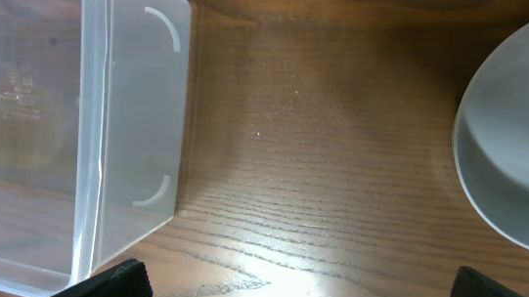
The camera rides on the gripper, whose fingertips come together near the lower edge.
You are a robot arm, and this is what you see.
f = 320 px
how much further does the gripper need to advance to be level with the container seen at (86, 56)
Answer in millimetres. 83 millimeters or so.
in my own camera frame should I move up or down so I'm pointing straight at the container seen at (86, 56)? It has to go up to point at the container seen at (86, 56).
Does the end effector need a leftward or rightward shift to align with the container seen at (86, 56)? Left, that's it.
